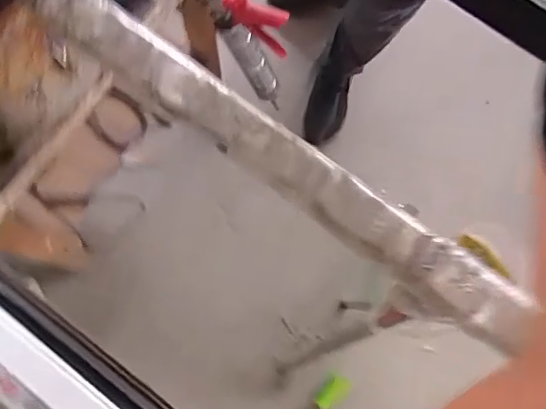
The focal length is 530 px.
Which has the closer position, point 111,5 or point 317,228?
point 111,5

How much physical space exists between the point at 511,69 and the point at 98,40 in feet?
2.81

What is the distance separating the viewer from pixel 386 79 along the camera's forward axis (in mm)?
1295

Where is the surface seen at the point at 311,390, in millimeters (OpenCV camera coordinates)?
(89, 428, 1245)

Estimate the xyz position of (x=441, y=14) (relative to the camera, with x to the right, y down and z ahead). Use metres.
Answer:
(0.371, -0.421, 1.175)

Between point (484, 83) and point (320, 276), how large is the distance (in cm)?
56.3

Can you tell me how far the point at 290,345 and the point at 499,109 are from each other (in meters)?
0.70

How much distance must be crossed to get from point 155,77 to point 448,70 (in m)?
0.80

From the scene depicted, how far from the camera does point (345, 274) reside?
1299 millimetres

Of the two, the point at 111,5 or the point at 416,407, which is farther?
the point at 416,407

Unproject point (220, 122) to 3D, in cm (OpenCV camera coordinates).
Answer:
(-5.6, -8.8, 56.8)

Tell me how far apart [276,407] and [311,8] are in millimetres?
1043

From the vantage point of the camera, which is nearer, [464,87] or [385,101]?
[464,87]

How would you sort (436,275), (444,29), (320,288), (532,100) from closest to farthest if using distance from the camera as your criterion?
(436,275) < (532,100) < (444,29) < (320,288)

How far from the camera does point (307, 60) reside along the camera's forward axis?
5.001 ft

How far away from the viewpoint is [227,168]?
4.103 feet

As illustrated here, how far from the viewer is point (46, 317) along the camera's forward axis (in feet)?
1.66

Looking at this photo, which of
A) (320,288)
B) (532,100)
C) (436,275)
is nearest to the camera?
(436,275)

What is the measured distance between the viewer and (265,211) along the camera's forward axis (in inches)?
49.97

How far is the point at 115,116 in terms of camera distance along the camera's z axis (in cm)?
112.2

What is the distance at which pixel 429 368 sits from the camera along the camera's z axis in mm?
1200

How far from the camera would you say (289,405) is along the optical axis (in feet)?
4.00

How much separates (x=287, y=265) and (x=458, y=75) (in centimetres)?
57.2
